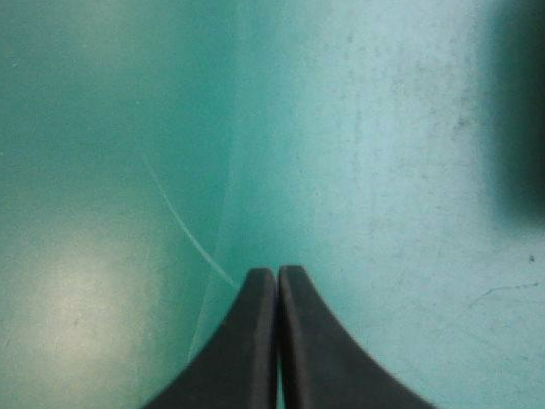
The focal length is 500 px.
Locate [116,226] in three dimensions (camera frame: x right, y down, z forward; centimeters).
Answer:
(-8.5, 1.2, 27.7)

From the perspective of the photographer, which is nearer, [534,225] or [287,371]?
[287,371]

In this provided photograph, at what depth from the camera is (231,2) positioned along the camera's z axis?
286mm

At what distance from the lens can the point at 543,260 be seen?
0.278m

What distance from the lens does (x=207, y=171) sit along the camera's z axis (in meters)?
0.285

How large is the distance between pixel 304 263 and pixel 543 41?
184 millimetres

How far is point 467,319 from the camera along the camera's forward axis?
0.280m

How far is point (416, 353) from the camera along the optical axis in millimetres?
279

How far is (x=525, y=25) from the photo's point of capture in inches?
11.16

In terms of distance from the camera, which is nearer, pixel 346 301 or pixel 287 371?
pixel 287 371

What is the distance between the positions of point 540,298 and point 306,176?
141 millimetres

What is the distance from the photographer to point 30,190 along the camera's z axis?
27.6 cm

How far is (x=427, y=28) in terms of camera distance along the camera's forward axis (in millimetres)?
285

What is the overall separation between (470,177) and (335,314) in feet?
0.348

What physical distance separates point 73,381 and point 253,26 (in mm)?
216

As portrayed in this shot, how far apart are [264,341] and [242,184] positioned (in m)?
0.202

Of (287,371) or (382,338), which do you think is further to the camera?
(382,338)

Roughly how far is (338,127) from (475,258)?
0.339 ft

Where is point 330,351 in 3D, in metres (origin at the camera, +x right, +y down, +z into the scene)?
(0.009, 0.023, 0.082)

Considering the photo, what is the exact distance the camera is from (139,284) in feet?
0.902

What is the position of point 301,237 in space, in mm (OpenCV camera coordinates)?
(16, 18, 283)
